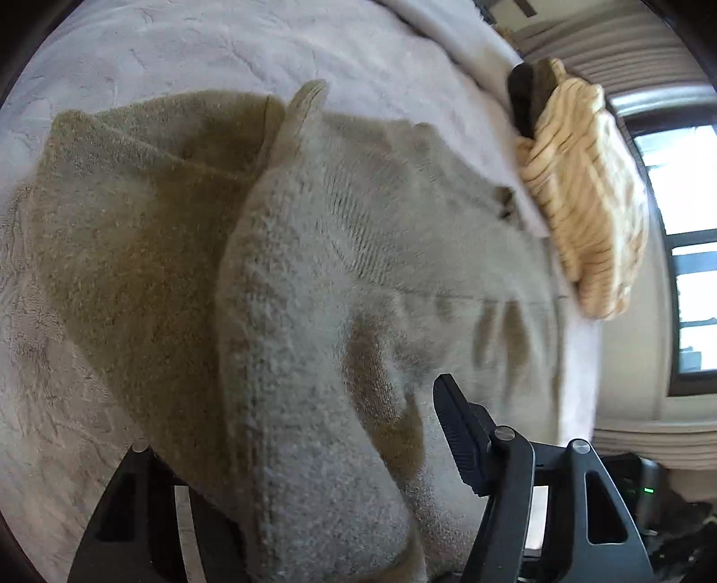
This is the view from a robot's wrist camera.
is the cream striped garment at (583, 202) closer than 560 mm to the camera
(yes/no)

yes

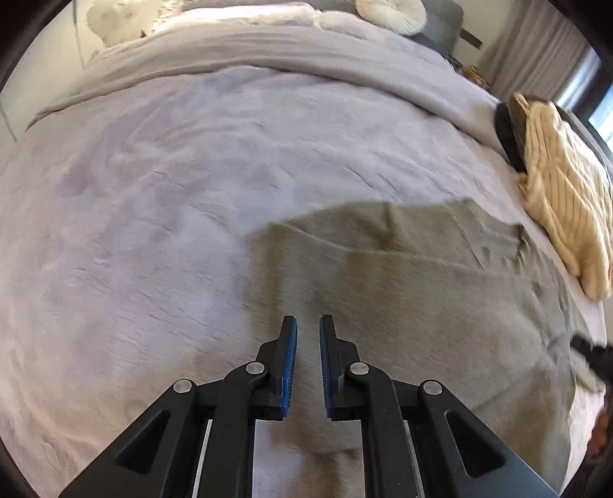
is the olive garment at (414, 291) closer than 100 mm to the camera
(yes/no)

no

